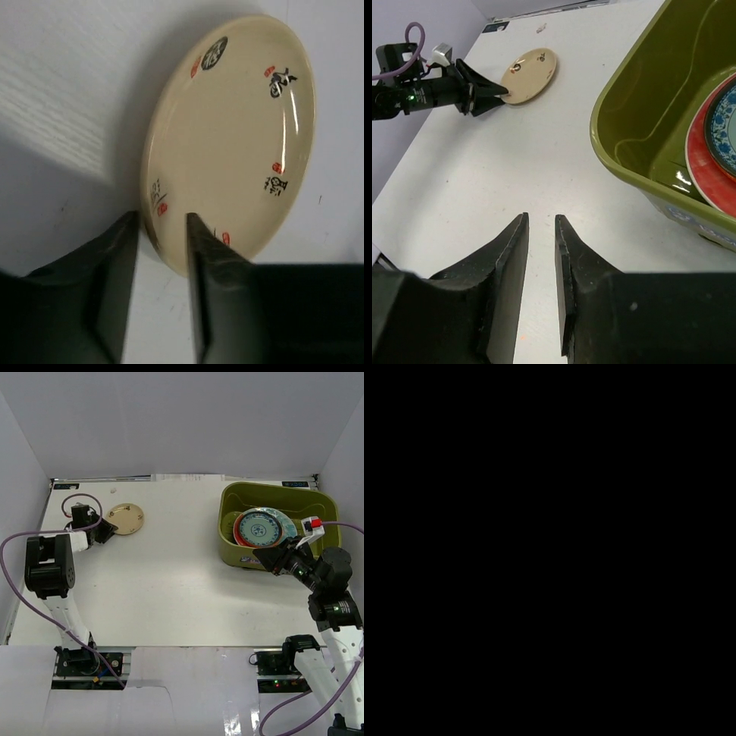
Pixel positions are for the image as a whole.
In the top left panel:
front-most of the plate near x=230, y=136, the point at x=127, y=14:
The point at x=127, y=14.
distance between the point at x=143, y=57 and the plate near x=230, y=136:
2.9 inches.
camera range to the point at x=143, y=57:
5.0 inches.
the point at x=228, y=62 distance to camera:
6.2 inches.
